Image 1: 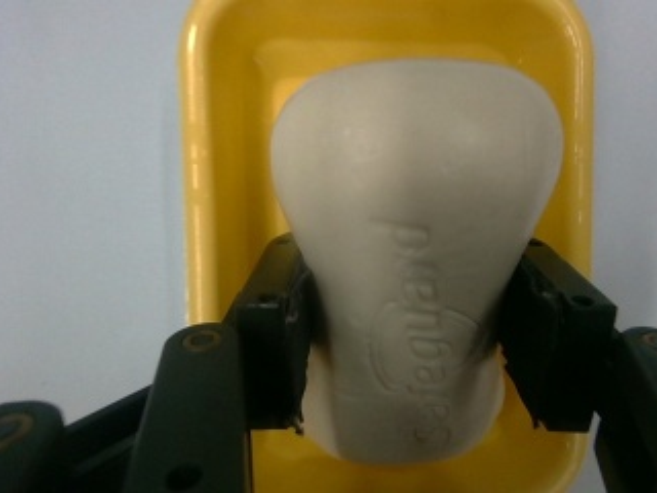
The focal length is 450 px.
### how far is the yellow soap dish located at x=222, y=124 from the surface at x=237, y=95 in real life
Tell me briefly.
Roughly 1.1 cm in a straight line.

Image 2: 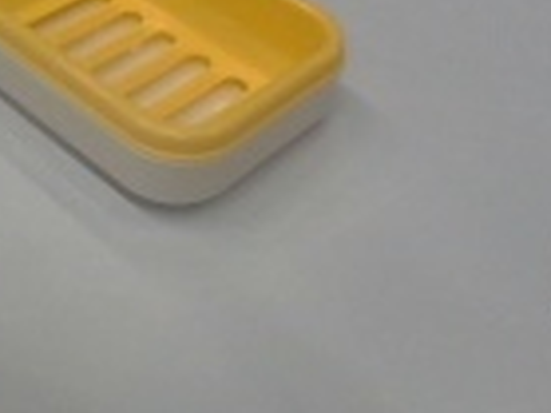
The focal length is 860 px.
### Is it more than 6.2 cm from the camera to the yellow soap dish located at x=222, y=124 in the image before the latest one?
yes

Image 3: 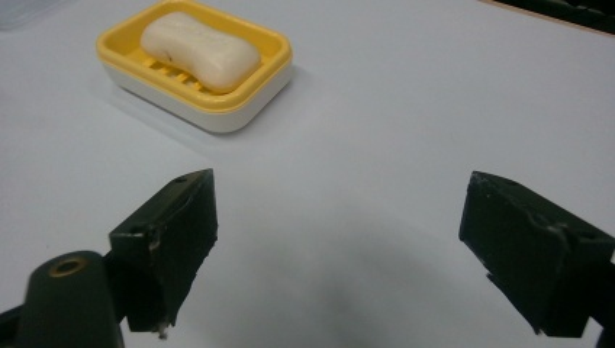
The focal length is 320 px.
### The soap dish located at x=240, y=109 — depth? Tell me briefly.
Roughly 20.6 cm from the viewpoint.

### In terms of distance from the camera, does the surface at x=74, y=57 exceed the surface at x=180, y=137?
yes

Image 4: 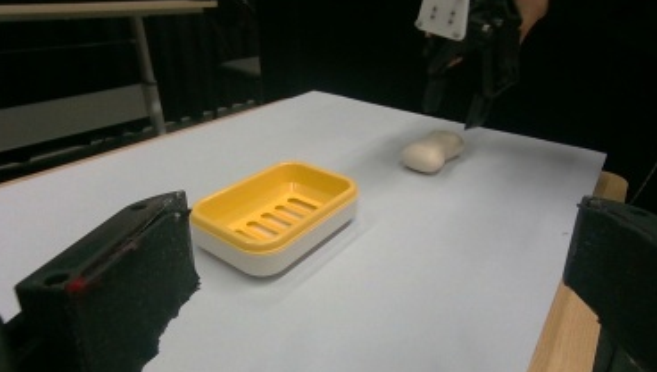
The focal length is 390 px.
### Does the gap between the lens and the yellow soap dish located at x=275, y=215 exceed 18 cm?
yes

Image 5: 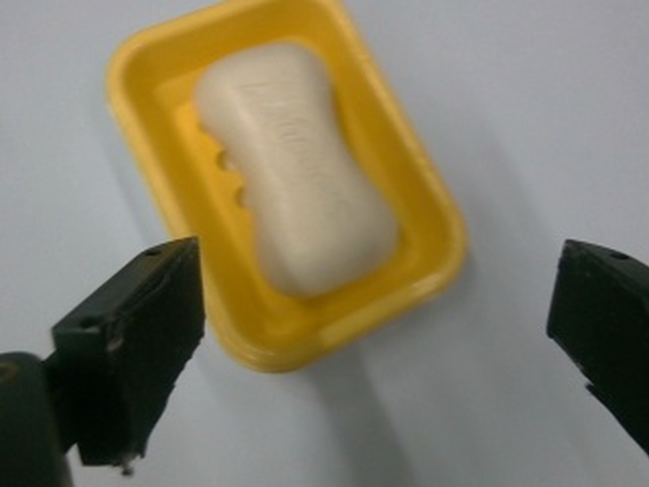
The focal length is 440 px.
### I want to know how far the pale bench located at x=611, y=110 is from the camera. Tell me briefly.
It's about 21.4 cm away.

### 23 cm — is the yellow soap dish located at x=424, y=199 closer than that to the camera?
yes

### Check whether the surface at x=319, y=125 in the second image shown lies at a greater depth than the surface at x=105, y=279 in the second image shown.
yes

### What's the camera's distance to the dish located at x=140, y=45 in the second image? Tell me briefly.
Close to 31.3 cm.

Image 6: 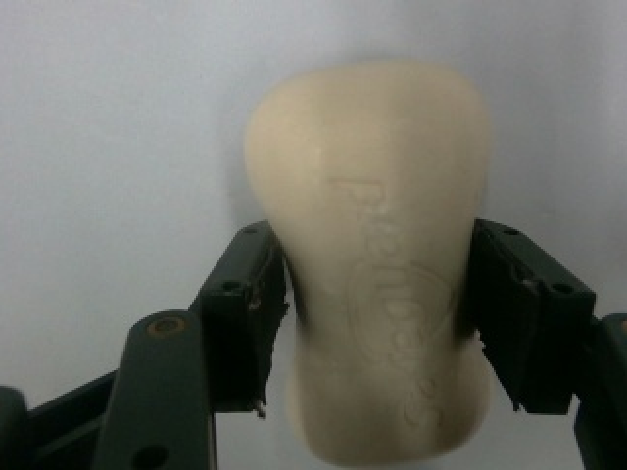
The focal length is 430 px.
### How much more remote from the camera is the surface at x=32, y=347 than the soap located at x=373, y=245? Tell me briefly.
By about 4.8 cm.

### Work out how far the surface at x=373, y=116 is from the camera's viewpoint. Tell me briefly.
I'd estimate 6.8 cm.

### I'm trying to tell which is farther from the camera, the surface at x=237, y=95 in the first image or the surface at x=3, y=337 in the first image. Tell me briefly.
I think the surface at x=3, y=337 in the first image.

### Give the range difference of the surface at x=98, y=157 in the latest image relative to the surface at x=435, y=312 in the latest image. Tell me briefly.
It's 3.0 cm farther away.

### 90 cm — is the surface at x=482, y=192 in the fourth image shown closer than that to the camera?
yes

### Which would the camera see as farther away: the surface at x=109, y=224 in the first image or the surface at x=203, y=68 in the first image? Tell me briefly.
The surface at x=109, y=224 in the first image lies farther out.

